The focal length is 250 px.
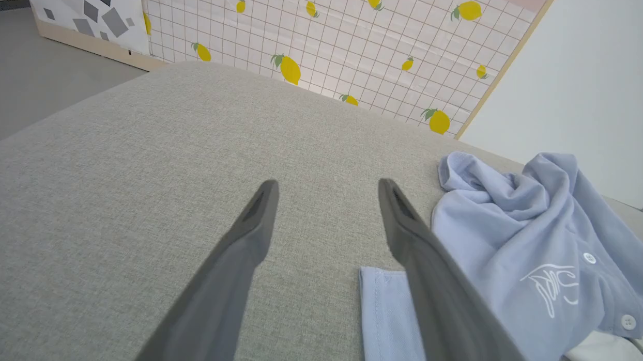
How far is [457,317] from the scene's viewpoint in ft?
0.18

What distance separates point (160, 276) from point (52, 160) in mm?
155

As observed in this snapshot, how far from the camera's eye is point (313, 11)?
0.76 meters

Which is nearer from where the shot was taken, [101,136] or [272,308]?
[272,308]

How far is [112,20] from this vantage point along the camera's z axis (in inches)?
34.44

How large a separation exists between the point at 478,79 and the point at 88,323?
1.03 m

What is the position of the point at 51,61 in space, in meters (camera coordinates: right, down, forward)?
(-1.056, -0.464, 0.890)

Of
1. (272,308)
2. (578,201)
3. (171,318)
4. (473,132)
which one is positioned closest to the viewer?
(171,318)

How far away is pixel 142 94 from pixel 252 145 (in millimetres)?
172

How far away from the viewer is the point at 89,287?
0.15 m

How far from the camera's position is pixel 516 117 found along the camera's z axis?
912 millimetres

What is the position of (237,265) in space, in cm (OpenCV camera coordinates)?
(-2.3, 2.3, 7.0)

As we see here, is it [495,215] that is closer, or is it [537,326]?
[537,326]

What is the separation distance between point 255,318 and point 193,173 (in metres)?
0.14

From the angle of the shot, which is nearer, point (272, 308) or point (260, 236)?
point (260, 236)

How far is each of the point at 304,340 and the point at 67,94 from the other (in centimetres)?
112.9

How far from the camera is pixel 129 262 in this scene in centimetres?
16.2

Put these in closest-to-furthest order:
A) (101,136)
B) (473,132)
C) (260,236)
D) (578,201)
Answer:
(260,236) < (101,136) < (578,201) < (473,132)

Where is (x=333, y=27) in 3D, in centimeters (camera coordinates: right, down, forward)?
(3.9, -49.6, 78.6)

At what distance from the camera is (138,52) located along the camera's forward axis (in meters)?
0.94

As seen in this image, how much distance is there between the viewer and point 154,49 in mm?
926

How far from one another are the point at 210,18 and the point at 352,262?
96.9 centimetres

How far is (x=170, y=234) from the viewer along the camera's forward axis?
0.18m
